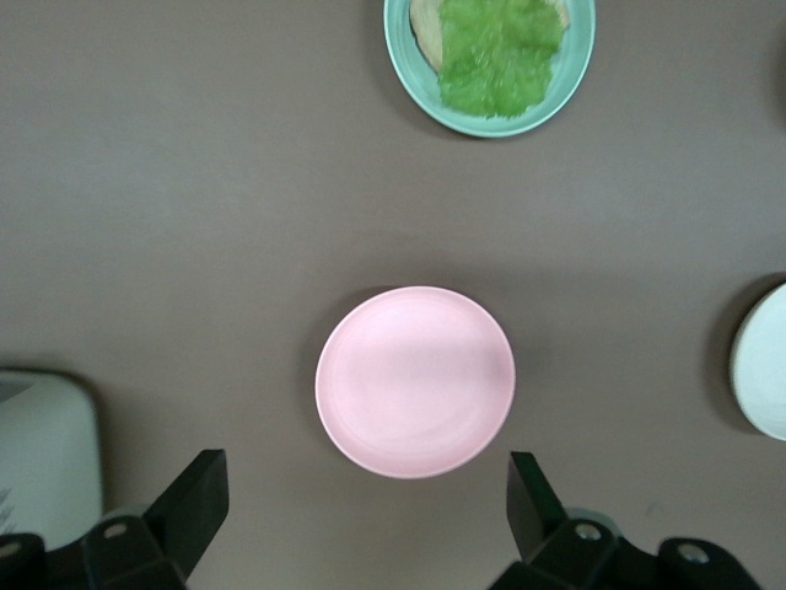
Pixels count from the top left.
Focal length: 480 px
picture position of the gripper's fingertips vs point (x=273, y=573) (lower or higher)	higher
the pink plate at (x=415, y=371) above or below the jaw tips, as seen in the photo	above
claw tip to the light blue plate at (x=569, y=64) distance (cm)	43.6
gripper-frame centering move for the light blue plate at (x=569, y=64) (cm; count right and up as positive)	(17.2, 25.9)
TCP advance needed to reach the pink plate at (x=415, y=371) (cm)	32.0
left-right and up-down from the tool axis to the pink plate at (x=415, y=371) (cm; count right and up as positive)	(2.9, -3.9)
